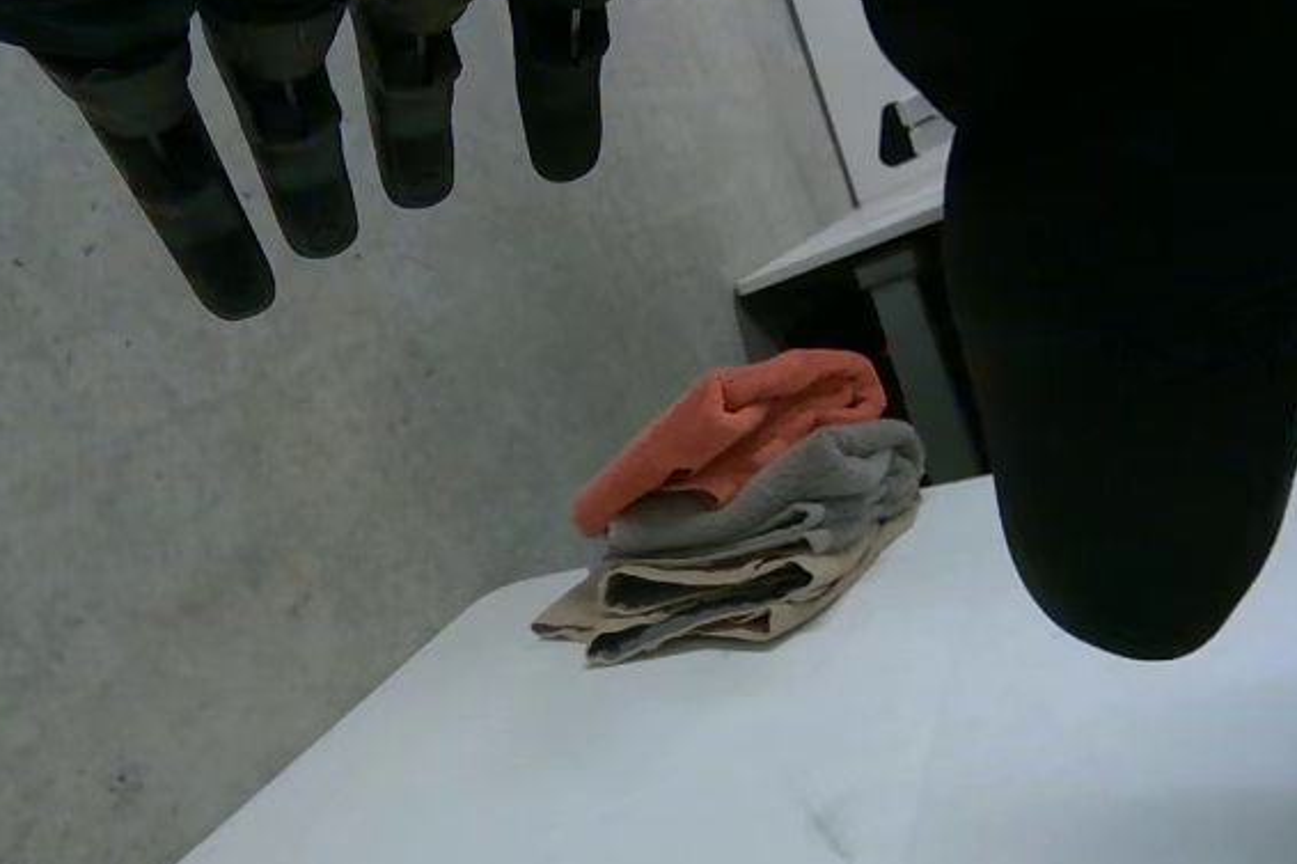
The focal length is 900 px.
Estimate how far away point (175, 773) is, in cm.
68.0
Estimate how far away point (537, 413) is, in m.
1.15
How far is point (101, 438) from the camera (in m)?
0.69
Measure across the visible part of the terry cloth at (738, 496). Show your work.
True size ≈ 22.7 cm
Opposite edges: (623, 511), (923, 472)
Apparent size = √((923 − 623)² + (511 − 472)²) = 303 px
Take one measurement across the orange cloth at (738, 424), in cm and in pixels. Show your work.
True size ≈ 24.1 cm
Opposite edges: (573, 518), (860, 357)
Apparent size = √((860 − 573)² + (518 − 357)²) = 329 px
